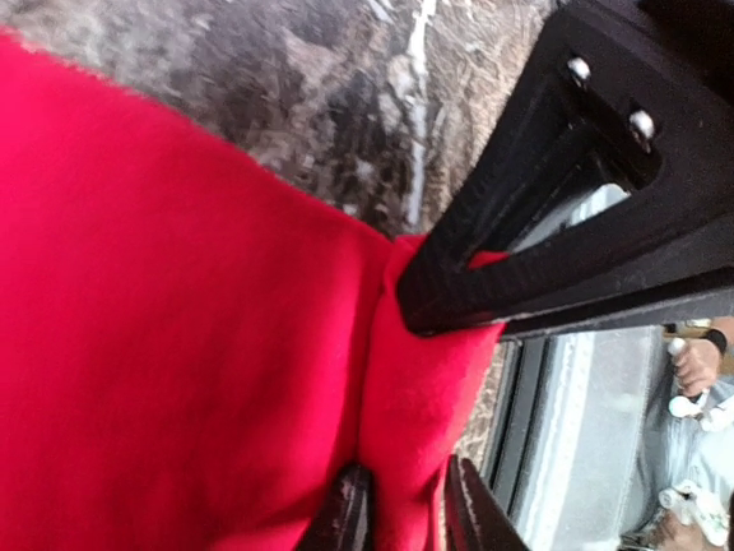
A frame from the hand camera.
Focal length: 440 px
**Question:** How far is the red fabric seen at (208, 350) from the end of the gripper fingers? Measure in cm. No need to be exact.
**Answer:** 5cm

